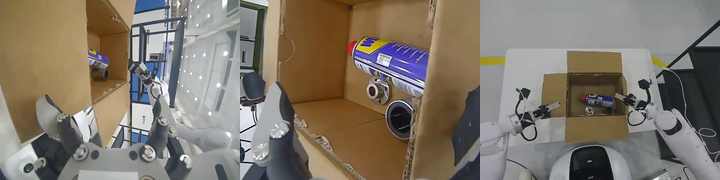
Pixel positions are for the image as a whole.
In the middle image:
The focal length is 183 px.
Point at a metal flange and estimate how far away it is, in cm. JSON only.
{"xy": [378, 90], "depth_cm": 33.7}
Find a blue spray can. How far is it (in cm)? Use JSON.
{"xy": [391, 58], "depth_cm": 25.1}
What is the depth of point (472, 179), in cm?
6.2
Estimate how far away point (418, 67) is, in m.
0.22
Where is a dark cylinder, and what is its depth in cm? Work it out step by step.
Location: (400, 118)
Edge pixels: (399, 99), (399, 138)
Apparent size = 138 - 99 = 39 px
Actual size ≈ 5.1 cm
Depth = focal length * actual size / apparent size = 183 * 5.1 / 39 = 23.9 cm
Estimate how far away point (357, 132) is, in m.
0.27
